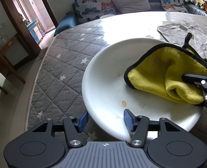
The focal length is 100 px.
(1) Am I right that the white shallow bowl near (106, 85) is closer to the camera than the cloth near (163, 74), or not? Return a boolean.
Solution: False
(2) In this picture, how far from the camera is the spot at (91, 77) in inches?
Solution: About 7.5 in.
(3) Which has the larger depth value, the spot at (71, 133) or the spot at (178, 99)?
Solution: The spot at (178, 99).
